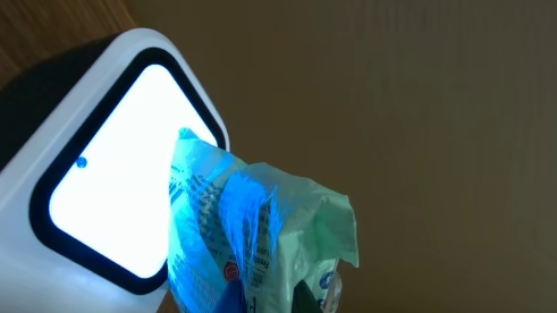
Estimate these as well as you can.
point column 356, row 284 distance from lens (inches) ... 17.2
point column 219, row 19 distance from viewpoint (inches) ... 9.6
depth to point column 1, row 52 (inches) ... 6.7
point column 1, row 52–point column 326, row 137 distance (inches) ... 8.3
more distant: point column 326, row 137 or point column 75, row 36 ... point column 326, row 137
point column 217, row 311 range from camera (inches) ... 2.9
